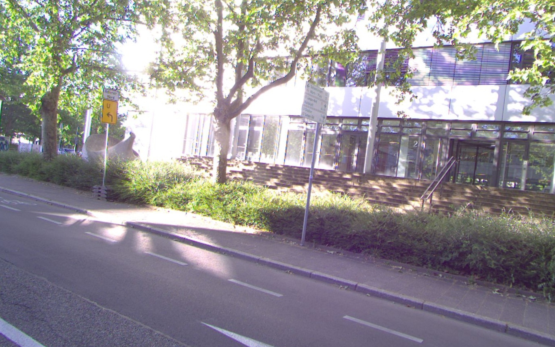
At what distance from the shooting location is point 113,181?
13828 mm

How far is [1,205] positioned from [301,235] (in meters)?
7.75

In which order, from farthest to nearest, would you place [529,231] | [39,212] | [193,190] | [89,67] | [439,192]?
[89,67] > [439,192] > [193,190] > [39,212] > [529,231]

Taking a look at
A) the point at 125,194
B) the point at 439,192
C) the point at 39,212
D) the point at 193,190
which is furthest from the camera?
the point at 439,192

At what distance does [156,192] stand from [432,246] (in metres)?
8.41

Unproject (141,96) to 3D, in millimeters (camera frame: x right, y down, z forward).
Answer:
(-6867, -3787, 21075)

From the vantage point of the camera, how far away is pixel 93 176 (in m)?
14.4

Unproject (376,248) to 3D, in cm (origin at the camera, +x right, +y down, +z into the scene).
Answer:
(217, 158, 859)

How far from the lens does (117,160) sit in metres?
16.3

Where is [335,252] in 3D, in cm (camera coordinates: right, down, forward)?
(130, 169, 885)

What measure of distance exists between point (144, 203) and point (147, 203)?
13cm

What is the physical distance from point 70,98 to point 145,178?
31.0ft

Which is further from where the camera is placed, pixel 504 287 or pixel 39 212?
pixel 39 212

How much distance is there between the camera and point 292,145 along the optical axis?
26387mm

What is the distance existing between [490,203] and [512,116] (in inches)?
265

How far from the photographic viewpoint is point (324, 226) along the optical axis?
9.37 m

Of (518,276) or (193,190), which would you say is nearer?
(518,276)

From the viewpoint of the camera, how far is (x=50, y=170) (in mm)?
16236

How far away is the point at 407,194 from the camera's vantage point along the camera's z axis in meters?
15.5

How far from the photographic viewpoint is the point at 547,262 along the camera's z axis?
6.59m

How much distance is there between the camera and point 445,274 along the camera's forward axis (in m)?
7.48

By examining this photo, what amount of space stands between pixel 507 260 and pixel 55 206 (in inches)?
459

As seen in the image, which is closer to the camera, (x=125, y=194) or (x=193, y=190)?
(x=193, y=190)
